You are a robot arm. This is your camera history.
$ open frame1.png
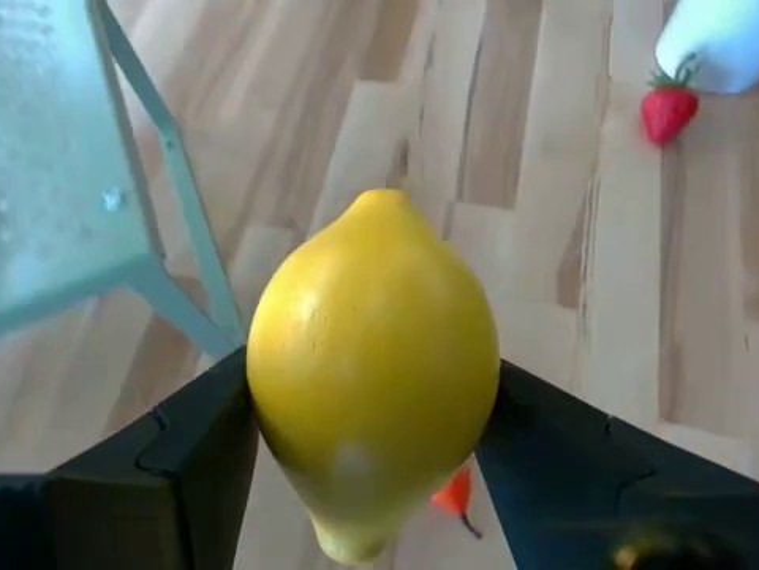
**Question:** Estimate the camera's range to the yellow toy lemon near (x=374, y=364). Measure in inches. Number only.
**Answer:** 3.0

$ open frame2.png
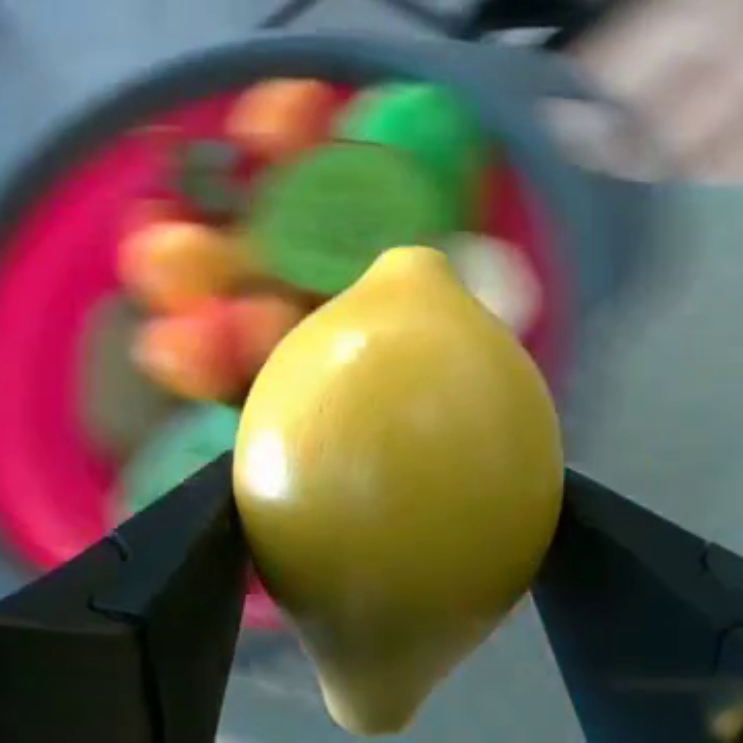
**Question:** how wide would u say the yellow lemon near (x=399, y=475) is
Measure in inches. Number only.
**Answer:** 1.8

